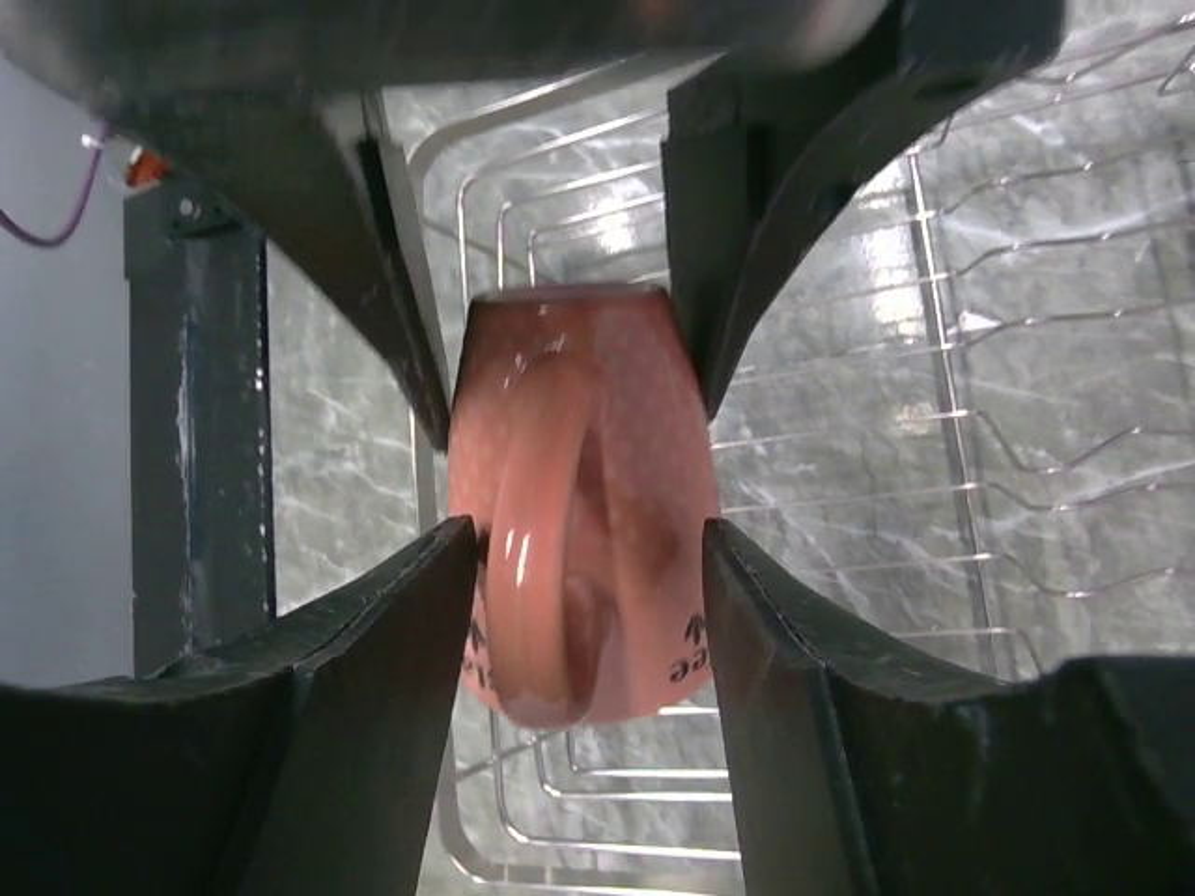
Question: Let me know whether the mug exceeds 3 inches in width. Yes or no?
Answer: no

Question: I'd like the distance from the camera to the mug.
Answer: 5.6 inches

